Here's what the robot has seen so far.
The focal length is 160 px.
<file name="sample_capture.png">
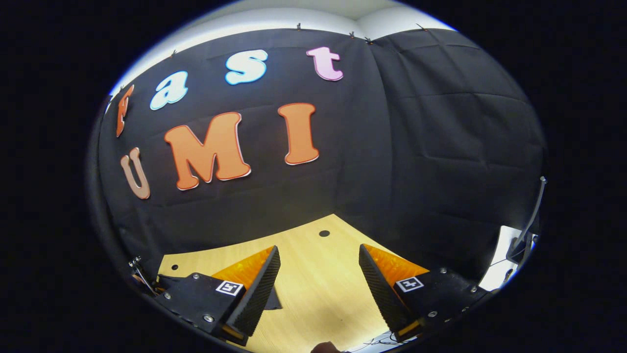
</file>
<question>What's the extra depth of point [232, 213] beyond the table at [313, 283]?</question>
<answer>roughly 0.215 m</answer>
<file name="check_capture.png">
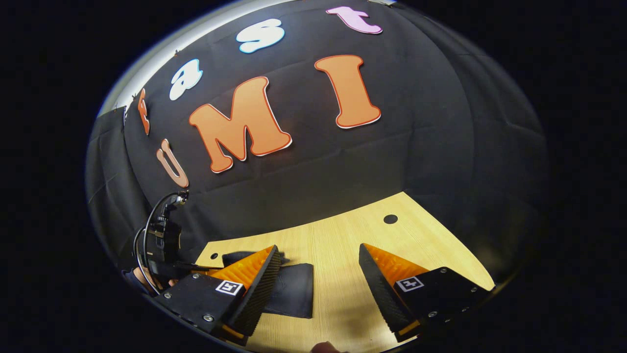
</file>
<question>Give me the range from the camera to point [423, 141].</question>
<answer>roughly 0.543 m</answer>
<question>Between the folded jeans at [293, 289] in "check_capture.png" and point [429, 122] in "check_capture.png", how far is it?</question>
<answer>roughly 0.870 m</answer>
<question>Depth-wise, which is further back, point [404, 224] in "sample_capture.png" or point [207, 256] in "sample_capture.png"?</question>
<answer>point [404, 224] in "sample_capture.png"</answer>
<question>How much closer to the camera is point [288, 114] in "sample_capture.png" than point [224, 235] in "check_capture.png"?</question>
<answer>0.112 m</answer>
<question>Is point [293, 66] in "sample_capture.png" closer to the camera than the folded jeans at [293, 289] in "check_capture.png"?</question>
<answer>nope</answer>
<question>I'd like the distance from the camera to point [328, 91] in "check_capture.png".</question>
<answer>roughly 0.447 m</answer>
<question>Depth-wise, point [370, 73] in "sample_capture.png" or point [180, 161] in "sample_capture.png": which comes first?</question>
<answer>point [180, 161] in "sample_capture.png"</answer>
